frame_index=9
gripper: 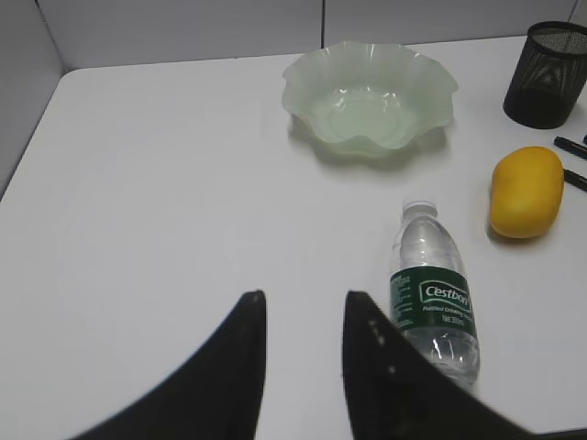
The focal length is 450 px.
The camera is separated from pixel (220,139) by 22 inches.
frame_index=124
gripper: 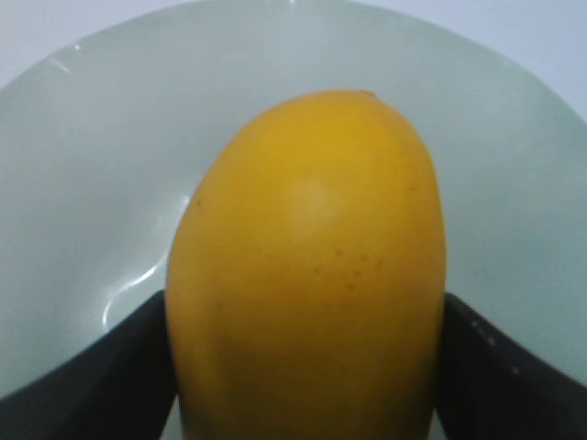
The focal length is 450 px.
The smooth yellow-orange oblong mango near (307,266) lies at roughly 3 inches from the camera.
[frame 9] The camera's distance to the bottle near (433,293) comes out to 14 inches.
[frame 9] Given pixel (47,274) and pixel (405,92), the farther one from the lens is pixel (405,92).
